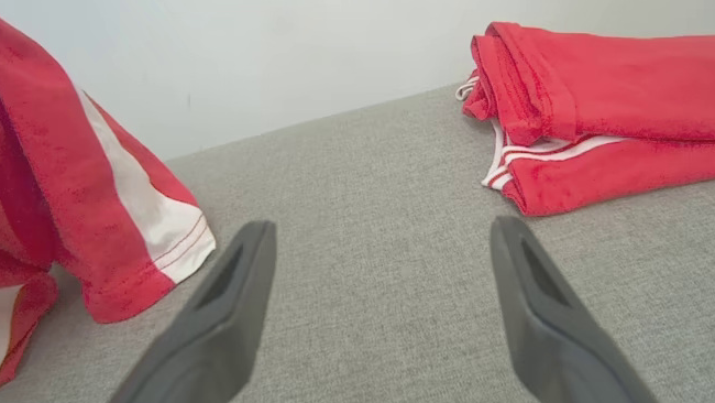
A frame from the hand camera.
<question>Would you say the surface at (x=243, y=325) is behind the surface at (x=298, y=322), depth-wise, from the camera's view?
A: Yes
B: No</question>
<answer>B</answer>
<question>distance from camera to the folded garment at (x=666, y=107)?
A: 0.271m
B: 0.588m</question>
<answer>A</answer>
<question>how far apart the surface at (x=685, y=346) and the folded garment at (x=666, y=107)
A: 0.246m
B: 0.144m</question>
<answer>B</answer>
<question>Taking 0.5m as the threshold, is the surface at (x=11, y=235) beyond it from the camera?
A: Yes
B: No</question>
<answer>B</answer>
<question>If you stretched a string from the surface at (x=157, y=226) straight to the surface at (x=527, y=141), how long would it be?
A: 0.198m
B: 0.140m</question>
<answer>A</answer>
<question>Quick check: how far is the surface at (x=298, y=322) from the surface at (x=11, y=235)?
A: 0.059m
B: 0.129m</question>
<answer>B</answer>
